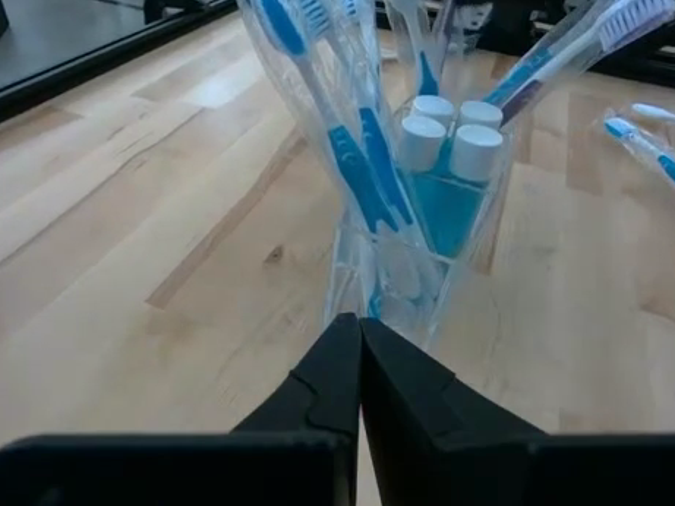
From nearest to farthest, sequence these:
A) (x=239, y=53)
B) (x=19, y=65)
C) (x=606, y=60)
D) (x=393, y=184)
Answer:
1. (x=393, y=184)
2. (x=239, y=53)
3. (x=606, y=60)
4. (x=19, y=65)

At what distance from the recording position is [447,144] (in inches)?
9.59

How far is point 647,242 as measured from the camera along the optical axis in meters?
0.35

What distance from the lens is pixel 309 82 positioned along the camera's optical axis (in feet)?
0.56

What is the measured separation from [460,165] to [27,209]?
0.28 m

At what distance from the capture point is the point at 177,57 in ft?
1.69

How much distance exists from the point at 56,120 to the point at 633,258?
0.46 m

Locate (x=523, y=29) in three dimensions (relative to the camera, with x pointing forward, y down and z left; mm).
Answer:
(609, -283, -235)

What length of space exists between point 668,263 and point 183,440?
1.238ft

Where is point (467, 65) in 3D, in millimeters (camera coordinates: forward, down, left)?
(578, -227, -156)

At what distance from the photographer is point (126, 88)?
1.474 feet

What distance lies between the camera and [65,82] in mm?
434

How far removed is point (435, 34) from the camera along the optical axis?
25.8cm

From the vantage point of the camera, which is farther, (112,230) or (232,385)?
(112,230)

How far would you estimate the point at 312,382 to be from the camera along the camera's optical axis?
0.240 ft

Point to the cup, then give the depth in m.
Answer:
[429,256], 0.235 m

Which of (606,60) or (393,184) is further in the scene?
(606,60)

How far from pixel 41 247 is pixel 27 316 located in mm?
56
